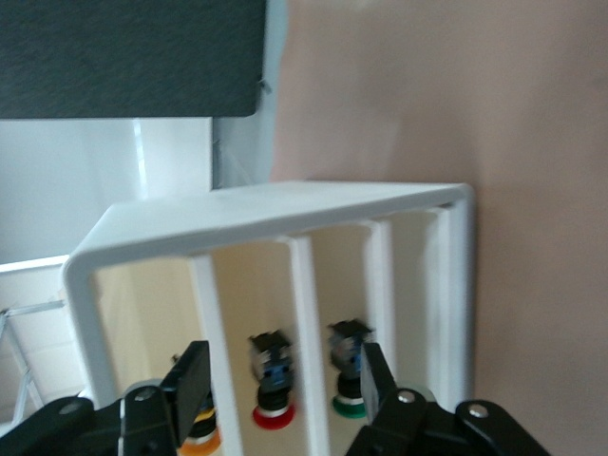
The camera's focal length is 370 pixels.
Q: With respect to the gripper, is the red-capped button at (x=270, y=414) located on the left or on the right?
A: Left.
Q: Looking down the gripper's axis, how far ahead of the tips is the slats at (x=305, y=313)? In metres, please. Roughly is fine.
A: 0.10 m.
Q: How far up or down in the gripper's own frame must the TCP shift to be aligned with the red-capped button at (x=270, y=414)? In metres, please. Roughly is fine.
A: Down 0.11 m.
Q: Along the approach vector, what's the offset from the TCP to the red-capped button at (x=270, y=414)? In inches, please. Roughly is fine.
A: 6 in.
